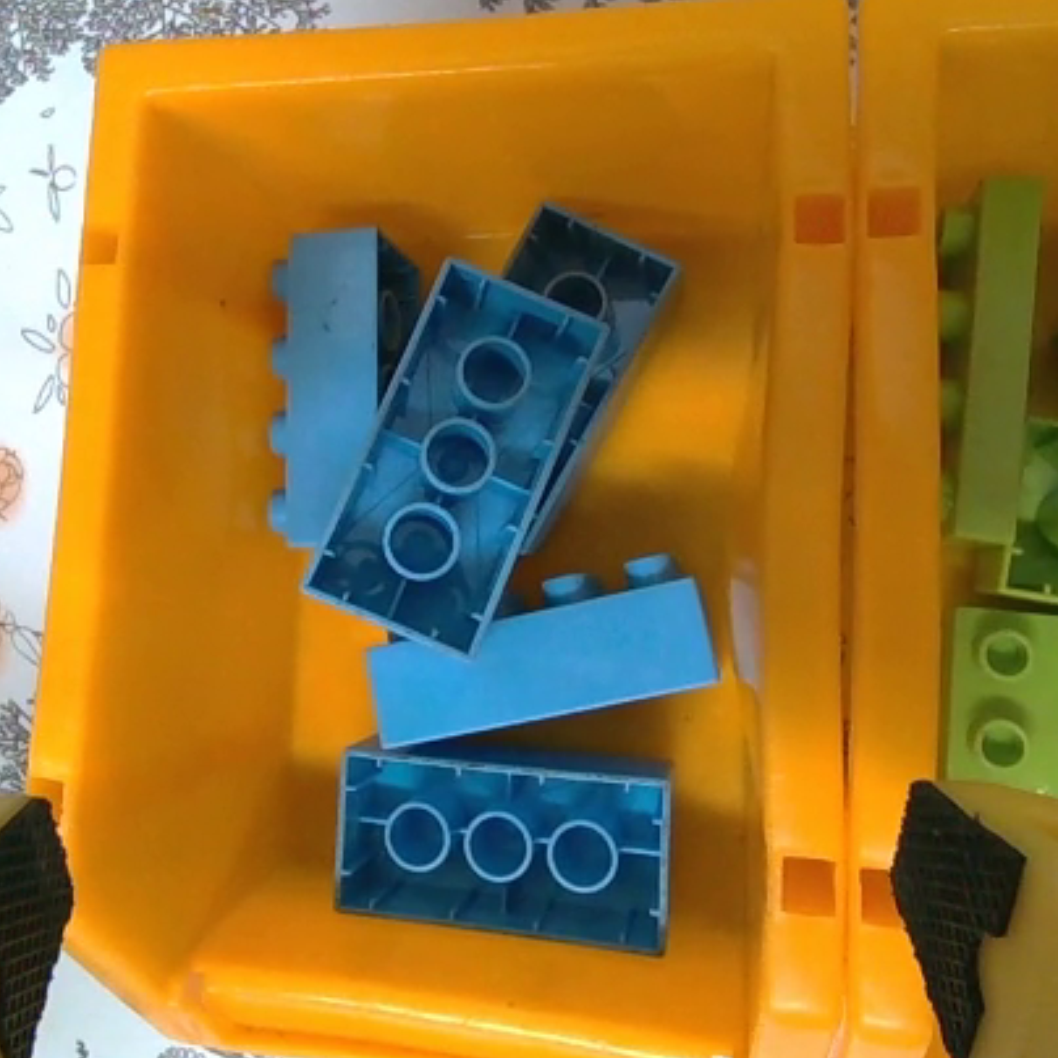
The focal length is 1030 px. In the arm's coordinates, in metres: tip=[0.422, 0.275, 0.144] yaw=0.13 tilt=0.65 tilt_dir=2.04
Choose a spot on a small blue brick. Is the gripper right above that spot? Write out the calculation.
Small blue brick: at (593, 650)
Where the gripper would land: (623, 717)
Gap right in the image ≈ -0.002 m
Gap up in the image ≈ 0.014 m
Image right, in the arm's axes = (cos(yaw), sin(yaw)) = (cos(0.13), sin(0.13)) = (0.992, 0.130)
Image up, in the arm's axes = (-sin(yaw), cos(yaw)) = (-0.130, 0.992)
Move = gap right · image right + gap up · image up = -0.002 · (0.992, 0.130) + 0.014 · (-0.130, 0.992) = (-0.004, 0.014) m
Goal = tip + move = (0.422, 0.275) + (-0.004, 0.014) = (0.418, 0.289) m
Length of the move = √((-0.004)² + 0.014²) = 0.015 m
Lined up (within 0.02 m)? 0.015 < 0.02, so yes
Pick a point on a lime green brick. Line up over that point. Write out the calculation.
Lime green brick: at (1046, 684)
Where the gripper would land: (623, 717)
Gap right in the image ≈ 0.076 m
Gap up in the image ≈ 0.006 m
Image right, in the arm's axes = (cos(yaw), sin(yaw)) = (cos(0.13), sin(0.13)) = (0.992, 0.130)
Image up, in the arm's axes = (-sin(yaw), cos(yaw)) = (-0.130, 0.992)
Move = gap right · image right + gap up · image up = 0.076 · (0.992, 0.130) + 0.006 · (-0.130, 0.992) = (0.075, 0.016) m
Goal = tip + move = (0.422, 0.275) + (0.075, 0.016) = (0.497, 0.291) m
Length of the move = √(0.075² + 0.016²) = 0.077 m
Lined up before moving (within 0.02 m)? 0.077 ≥ 0.02, so no
